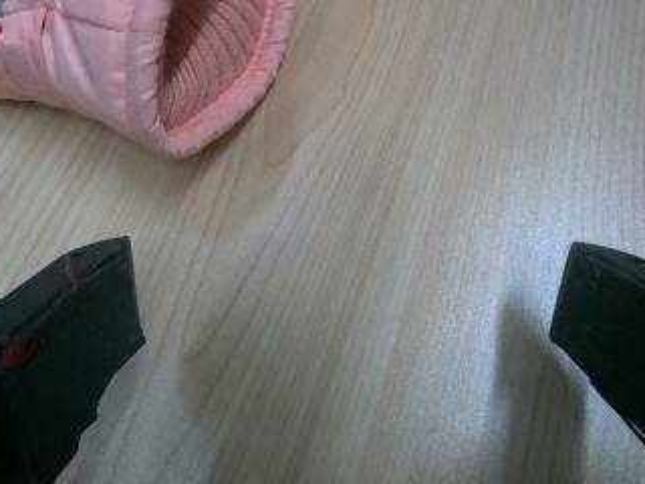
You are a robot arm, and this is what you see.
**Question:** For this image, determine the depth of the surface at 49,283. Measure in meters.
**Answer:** Looks like 0.069 m.

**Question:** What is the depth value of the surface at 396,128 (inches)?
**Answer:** About 5.2 in.

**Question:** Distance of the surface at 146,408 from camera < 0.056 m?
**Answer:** No

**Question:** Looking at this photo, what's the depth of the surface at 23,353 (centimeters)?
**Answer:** Its depth is about 5.8 cm.

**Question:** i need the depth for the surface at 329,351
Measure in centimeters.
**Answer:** Its depth is about 10.6 cm.

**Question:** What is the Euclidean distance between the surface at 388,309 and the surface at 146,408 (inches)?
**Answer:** Somewhere around 2.5 in.

